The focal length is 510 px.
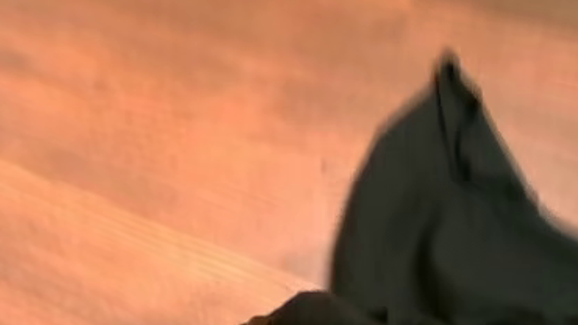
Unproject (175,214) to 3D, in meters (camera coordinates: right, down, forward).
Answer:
(-0.116, 0.053, 0.519)

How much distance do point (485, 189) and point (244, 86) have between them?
0.908ft

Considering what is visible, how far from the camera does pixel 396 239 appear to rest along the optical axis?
0.477 meters

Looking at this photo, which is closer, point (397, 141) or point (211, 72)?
point (397, 141)

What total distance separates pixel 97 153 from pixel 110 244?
3.99 inches

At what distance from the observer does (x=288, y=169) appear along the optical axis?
534 mm

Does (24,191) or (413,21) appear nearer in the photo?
(24,191)

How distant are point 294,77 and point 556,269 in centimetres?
32.8

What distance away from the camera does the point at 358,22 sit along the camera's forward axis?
59.8 cm

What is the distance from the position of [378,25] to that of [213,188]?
10.66 inches

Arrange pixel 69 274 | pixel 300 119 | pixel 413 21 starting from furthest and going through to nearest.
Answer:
pixel 413 21
pixel 300 119
pixel 69 274

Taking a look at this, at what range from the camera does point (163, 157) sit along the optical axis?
0.542 m

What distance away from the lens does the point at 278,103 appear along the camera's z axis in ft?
1.844

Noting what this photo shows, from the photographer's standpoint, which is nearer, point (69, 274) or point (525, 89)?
point (69, 274)

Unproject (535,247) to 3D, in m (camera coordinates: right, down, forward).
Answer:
(0.231, 0.080, 0.475)

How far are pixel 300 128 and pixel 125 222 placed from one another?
0.207 m

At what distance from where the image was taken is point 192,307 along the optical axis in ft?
1.597

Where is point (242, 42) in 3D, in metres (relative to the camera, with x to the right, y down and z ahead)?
(-0.054, -0.139, 0.590)

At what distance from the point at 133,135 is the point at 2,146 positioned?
144mm

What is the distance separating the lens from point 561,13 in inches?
22.23

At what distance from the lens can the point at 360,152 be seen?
540mm

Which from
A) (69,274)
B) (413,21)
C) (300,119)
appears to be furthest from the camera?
(413,21)

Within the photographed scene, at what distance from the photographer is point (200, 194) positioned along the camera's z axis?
1.728 feet
